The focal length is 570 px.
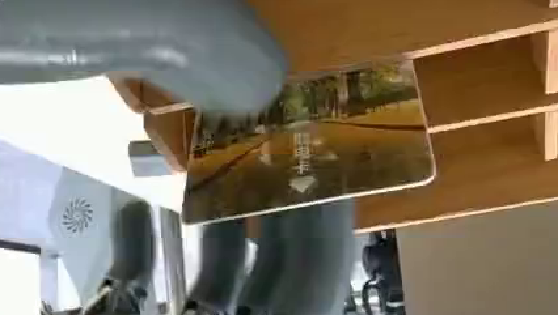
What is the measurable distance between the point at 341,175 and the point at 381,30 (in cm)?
4.2

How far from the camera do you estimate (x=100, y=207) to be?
142.9 centimetres

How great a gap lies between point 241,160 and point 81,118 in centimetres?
30.4

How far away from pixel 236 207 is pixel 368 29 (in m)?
0.055

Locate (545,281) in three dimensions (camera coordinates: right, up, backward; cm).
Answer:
(14.2, -6.7, -30.1)

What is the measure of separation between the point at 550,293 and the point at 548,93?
0.189 m

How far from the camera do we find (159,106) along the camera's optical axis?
149 millimetres

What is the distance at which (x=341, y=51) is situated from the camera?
0.458 ft

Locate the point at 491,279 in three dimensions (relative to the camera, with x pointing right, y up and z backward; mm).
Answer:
(117, -67, -311)

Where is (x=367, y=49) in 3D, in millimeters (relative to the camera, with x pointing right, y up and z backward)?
(21, 26, -138)

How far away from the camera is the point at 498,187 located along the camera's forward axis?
0.168 m

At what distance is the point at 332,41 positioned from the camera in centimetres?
14.2

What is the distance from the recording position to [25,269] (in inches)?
122.34

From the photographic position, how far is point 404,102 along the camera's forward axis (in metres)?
0.127

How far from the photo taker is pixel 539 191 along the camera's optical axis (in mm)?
164

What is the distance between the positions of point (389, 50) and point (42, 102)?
0.302 metres

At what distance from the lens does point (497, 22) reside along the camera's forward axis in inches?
5.24
